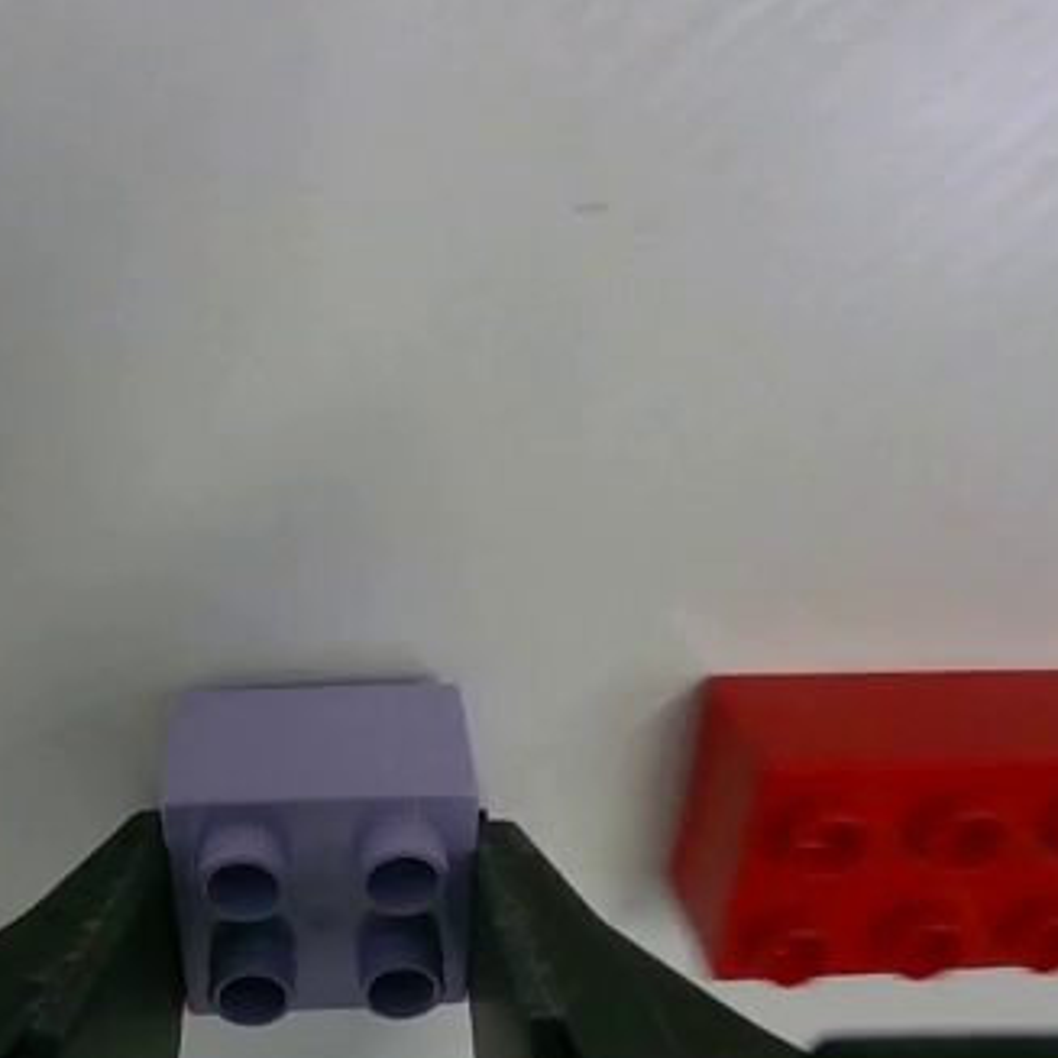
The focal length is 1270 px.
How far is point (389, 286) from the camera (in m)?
0.122
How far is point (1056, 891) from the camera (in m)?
0.147
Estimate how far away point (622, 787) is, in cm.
15.7
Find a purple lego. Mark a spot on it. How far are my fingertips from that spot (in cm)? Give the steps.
Where the fingertips would meet: at (329, 852), depth ≈ 14.9 cm
Purple lego: at (315, 804), depth ≈ 12.6 cm
Forward = object depth - fingertip depth = 12.6 - 14.9 = -2.3 cm
Right of the fingertips ≈ 0.0 cm
Down from the fingertips ≈ -0.8 cm
Distance = √(forward² + right² + down²) = √((-2.3)² + 0.0² + (-0.8)²) = 2.4 cm
